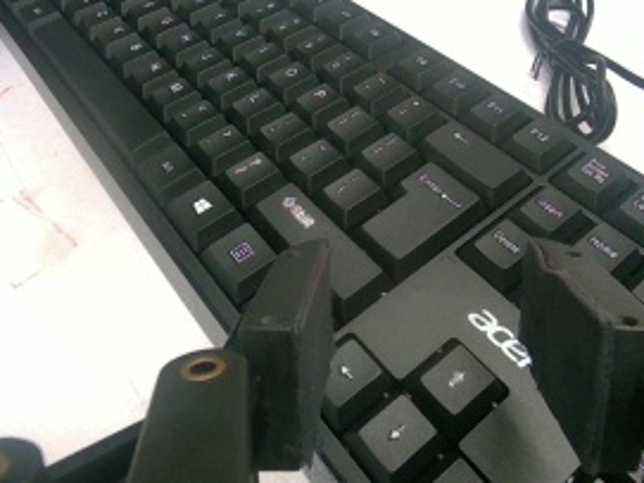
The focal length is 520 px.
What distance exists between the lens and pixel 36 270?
0.183m

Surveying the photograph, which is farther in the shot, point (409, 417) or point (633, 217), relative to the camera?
point (633, 217)

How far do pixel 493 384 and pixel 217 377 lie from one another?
2.94 inches

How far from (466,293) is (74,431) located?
4.40 inches

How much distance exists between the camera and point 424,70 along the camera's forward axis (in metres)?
0.191

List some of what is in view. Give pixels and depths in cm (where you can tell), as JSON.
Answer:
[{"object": "keyboard", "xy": [238, 98], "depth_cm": 19.7}, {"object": "coiled cable", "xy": [573, 48]}]

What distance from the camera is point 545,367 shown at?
8.6cm

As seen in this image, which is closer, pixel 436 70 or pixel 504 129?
pixel 504 129

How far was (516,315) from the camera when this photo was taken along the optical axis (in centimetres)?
13.0

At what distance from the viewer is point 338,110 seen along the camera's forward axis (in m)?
0.185

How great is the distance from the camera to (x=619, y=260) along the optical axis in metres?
0.131

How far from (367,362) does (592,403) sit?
0.208 ft

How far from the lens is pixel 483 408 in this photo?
4.62 inches

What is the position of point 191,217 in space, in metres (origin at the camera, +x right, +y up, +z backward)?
(-0.039, 0.007, -0.163)

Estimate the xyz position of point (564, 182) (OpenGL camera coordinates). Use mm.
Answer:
(75, 18, -152)

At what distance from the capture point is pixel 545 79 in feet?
0.710

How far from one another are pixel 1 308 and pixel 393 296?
12.6cm

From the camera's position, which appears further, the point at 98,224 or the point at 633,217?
the point at 98,224
